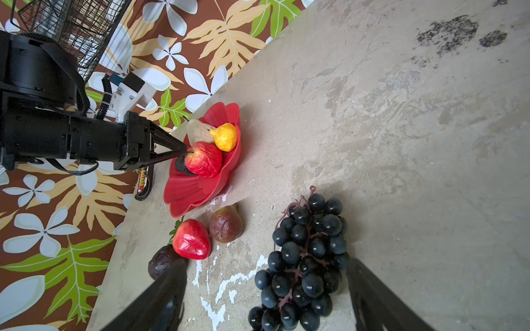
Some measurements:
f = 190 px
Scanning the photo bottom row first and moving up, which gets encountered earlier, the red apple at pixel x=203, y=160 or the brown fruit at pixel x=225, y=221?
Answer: The brown fruit.
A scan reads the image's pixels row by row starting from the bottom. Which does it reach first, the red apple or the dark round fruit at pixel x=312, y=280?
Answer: The dark round fruit.
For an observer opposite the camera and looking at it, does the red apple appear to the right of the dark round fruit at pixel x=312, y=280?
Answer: Yes.
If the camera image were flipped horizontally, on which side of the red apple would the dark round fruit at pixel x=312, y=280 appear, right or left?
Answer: Left.
